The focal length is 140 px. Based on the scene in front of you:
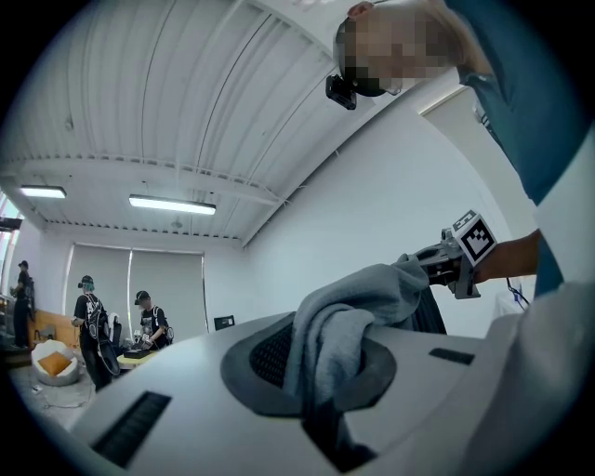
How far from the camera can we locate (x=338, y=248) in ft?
4.960

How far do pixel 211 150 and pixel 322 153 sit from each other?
1277mm

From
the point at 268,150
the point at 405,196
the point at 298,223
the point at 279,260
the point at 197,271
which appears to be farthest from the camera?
the point at 197,271

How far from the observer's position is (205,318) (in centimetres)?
245.5

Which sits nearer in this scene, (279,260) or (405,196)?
(405,196)

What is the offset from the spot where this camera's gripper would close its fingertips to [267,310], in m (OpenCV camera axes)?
(-0.661, 1.385, 2.536)

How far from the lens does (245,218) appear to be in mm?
2733

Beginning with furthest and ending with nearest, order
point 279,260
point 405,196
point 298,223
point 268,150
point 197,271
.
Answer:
point 197,271 → point 279,260 → point 298,223 → point 268,150 → point 405,196

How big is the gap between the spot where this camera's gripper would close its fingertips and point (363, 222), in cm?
137.1

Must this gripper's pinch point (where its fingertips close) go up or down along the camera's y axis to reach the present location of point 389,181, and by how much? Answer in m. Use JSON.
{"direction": "up", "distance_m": 0.597}

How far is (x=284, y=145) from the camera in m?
1.478

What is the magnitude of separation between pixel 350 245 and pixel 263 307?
231.1cm

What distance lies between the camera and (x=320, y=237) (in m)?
1.717

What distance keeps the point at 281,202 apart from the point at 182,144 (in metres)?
1.499

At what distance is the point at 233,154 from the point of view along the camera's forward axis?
1431mm

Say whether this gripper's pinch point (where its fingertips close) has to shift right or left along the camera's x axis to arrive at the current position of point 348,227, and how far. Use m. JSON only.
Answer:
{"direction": "right", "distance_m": 0.506}

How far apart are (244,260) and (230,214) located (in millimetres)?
1372

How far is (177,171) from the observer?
1.150 metres

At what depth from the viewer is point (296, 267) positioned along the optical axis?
2029mm

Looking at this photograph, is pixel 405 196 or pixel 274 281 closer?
pixel 405 196

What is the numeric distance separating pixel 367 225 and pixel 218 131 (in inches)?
70.25

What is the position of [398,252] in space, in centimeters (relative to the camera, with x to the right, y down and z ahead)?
(84.0, 10.3, 105.2)

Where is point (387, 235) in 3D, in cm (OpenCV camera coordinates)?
(77.9, -4.1, 113.3)

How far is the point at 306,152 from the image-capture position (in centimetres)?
162.6

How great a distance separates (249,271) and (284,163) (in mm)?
2637

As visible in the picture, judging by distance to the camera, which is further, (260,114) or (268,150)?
(268,150)

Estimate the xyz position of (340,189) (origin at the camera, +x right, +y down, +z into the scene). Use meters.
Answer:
(0.471, -0.585, 1.520)
